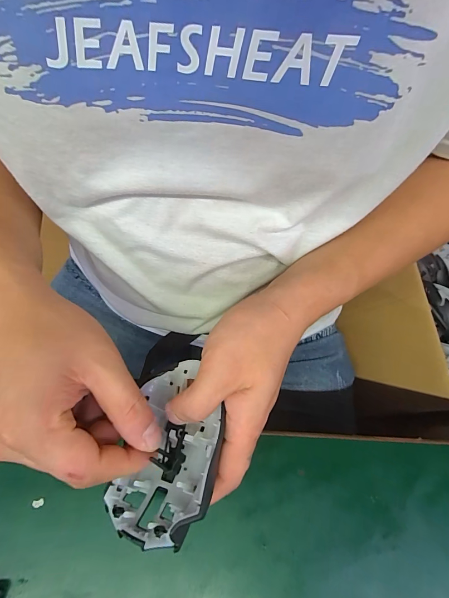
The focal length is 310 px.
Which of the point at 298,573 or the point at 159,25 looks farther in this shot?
the point at 298,573

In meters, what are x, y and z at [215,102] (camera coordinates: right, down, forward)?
(-0.005, -0.110, 0.174)

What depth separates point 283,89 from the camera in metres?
0.163

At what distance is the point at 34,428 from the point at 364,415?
0.450 meters

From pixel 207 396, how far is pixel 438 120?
216 mm

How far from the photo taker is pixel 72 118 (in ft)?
0.603

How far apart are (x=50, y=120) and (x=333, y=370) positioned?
407 mm

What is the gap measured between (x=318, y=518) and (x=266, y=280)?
7.68 inches

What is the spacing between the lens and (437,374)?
0.418 metres

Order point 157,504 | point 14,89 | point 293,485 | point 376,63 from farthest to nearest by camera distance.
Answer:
point 293,485 → point 157,504 → point 14,89 → point 376,63

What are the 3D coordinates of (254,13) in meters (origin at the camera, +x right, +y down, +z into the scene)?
(0.014, -0.132, 0.144)

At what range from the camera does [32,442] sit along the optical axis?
0.156 metres

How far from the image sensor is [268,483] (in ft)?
0.817

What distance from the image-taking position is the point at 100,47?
160mm

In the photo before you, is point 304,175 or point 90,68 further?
point 304,175

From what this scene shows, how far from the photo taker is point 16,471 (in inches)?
9.92

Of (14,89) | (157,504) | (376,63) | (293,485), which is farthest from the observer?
(293,485)

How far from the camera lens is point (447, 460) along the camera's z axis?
255mm

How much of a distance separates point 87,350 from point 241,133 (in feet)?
0.528

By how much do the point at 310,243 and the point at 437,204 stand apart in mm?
108

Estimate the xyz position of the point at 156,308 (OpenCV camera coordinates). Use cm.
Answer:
(-6.5, 0.9, 30.1)

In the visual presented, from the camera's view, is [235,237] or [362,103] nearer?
[362,103]

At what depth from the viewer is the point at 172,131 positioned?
0.626 feet
